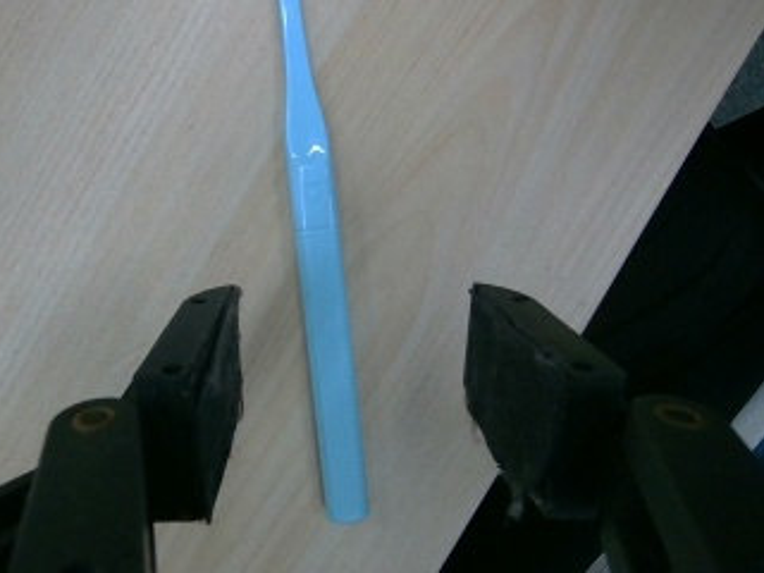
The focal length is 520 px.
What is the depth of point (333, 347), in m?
0.143
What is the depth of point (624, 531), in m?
0.067
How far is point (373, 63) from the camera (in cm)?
14.6
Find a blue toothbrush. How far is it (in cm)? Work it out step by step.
Pixel: (323, 297)
Opposite edges: (299, 263), (342, 258)
Apparent size = sqrt((342 - 299)^2 + (263 - 258)^2) = 43 px
Real size ≈ 1.2 cm
Depth = focal length * real size / apparent size = 520 * 1.2 / 43 = 14.5 cm
